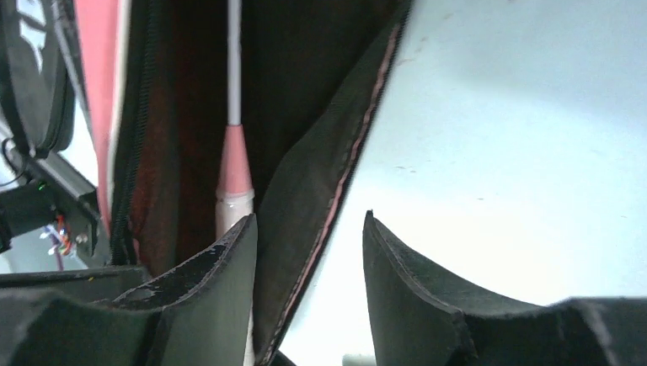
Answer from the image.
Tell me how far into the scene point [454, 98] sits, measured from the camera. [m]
The camera is 0.195 m from point [454, 98].
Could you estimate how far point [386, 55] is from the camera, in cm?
20.5 cm from the camera.
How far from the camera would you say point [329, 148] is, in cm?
24.1 cm or so.
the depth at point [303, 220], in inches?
About 10.6 in from the camera.
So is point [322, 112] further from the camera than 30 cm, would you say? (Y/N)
N
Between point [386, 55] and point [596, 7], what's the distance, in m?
approx 0.094 m
